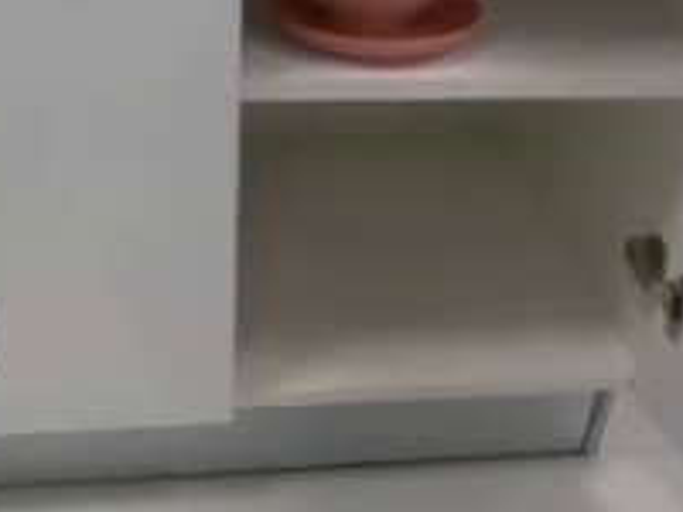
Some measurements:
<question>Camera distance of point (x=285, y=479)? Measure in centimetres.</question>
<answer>about 105.2 centimetres</answer>
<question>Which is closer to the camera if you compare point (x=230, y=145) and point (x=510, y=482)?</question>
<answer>point (x=230, y=145)</answer>
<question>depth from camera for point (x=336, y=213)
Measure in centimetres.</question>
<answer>about 119.3 centimetres</answer>
